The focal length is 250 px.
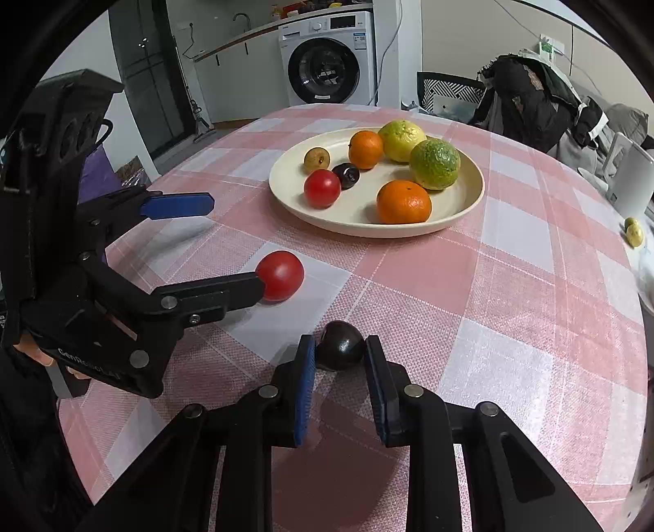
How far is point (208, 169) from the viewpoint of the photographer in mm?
307

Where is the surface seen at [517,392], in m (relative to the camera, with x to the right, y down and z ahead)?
(0.100, 0.062, 0.104)

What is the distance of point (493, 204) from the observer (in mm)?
201

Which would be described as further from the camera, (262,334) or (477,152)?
(477,152)

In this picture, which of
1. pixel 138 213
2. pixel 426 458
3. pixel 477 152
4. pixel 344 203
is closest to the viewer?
pixel 426 458

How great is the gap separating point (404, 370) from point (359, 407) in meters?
0.039

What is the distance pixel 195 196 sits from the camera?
0.163 m

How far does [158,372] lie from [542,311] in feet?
0.698

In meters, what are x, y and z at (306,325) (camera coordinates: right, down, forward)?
(-0.019, 0.025, 0.145)

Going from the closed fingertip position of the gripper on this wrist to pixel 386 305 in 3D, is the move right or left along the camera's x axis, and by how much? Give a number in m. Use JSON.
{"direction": "right", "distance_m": 0.028}

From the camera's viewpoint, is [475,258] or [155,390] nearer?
[155,390]

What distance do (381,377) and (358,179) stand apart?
0.600ft

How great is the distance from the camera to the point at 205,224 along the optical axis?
0.219 meters

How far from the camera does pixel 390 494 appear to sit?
0.277 feet

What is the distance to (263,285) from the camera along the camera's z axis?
4.65 inches

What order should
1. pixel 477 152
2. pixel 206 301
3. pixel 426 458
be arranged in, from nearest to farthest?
pixel 426 458
pixel 206 301
pixel 477 152

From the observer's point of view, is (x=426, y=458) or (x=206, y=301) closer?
(x=426, y=458)

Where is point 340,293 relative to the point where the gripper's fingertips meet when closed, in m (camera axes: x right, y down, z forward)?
(0.000, -0.030, 0.028)

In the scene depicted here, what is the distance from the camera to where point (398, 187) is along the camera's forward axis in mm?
163

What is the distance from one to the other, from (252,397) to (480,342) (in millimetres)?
123

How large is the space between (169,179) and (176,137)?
2250mm

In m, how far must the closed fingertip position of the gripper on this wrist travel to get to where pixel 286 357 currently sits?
0.031

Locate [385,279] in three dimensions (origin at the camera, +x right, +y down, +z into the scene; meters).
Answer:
(0.030, -0.002, 0.160)

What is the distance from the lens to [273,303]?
0.513 ft

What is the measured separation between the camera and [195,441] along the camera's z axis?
52 millimetres

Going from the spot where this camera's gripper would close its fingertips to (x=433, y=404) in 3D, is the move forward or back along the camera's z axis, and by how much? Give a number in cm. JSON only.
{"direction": "back", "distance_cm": 6.1}
